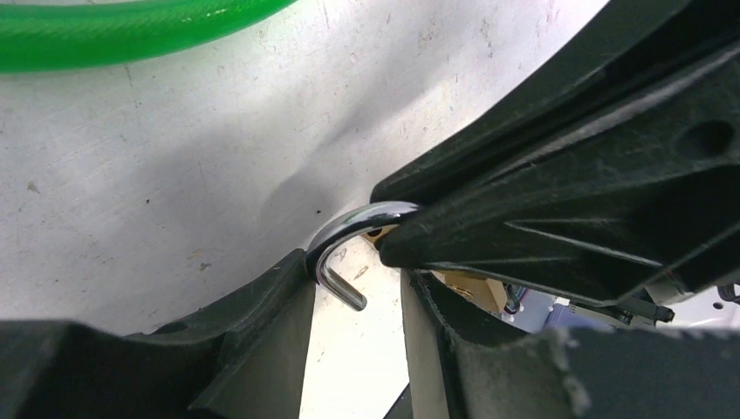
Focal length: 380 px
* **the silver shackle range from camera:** 11.1 centimeters
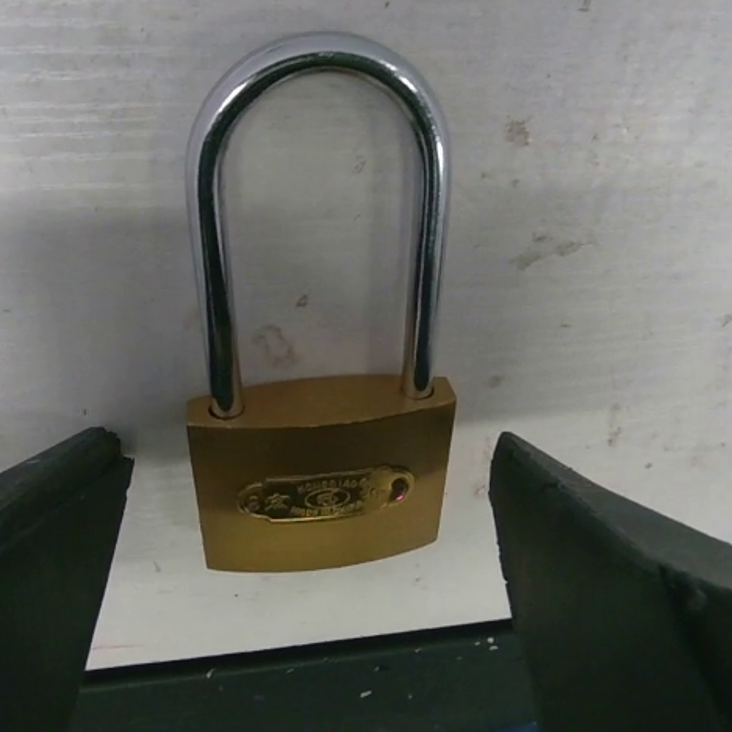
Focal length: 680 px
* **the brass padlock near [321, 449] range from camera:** 14.3 centimeters
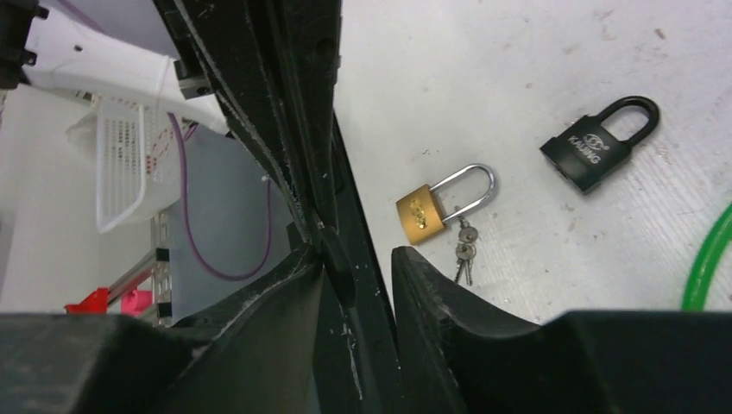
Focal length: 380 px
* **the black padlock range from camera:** 31.7 centimeters
